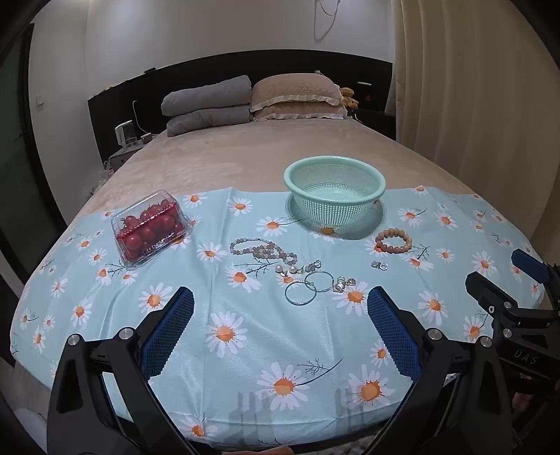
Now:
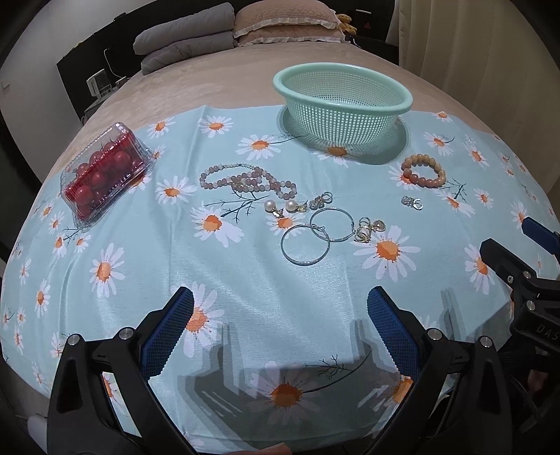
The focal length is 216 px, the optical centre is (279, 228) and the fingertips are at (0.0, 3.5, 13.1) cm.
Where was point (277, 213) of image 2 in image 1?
[283, 273]
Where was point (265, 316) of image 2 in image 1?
[272, 333]
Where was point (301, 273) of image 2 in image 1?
[297, 309]
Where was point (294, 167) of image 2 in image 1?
[296, 243]
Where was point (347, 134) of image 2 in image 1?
[334, 219]
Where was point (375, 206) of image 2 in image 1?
[350, 269]
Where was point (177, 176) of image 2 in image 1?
[213, 242]
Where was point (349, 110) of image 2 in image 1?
[334, 204]
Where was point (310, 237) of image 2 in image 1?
[304, 289]
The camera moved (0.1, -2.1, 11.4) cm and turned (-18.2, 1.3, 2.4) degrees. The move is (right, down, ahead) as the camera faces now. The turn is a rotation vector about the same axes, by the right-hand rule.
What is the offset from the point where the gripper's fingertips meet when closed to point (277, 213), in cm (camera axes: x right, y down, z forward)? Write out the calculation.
In image 1: (283, 273)
Lens distortion: small
With the camera's turn undone = (283, 273) rotated by (18.2, -1.3, -2.4) degrees = (278, 204)
Disparity in y = 204 - 213 = -9 px, too small to triangulate
Estimated depth ≈ 21.7 cm
Right of the camera = (x - centre x) * depth / focal length = (277 - 279) * 21.7 / 216 = -0.2 cm
Down from the camera = (y - centre y) * depth / focal length = (213 - 228) * 21.7 / 216 = -1.5 cm
Offset = (right, down, depth) - fingertips = (-0.2, -1.5, 21.7) - (0.0, 3.5, 13.1) = (-0.2, -5.0, 8.6) cm
Between the fingers? no
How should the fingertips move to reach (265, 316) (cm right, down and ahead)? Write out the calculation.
In image 1: (272, 333)
Lens distortion: too large to triangulate
Estimated depth ≈ 15.9 cm
Right of the camera ≈ -1.1 cm
Down from the camera ≈ 7.0 cm
Offset = (right, down, depth) - fingertips = (-1.1, 7.0, 15.9) - (0.0, 3.5, 13.1) = (-1.1, 3.5, 2.8) cm
Between the fingers? no
